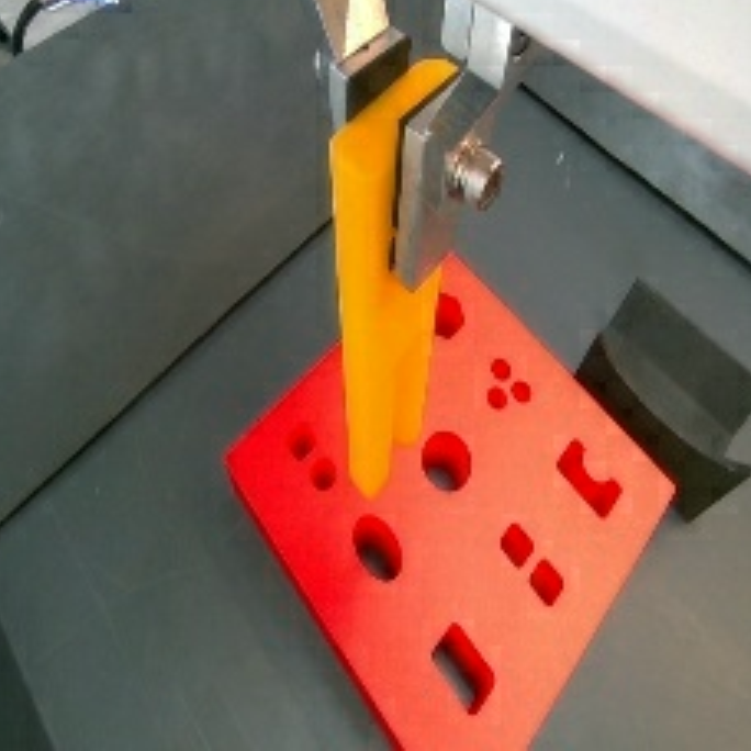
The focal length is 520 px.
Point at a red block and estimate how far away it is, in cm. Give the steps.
Pixel: (462, 601)
Opposite edges: (331, 639), (588, 398)
Size in the image = √((588 − 331)² + (639 − 398)²) = 352 px
Actual size ≈ 22.9 cm
Distance = focal length × actual size / size in the image = 520 × 22.9 / 352 = 33.8 cm
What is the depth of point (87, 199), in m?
0.40
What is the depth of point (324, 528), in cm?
34.5
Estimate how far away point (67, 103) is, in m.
0.38
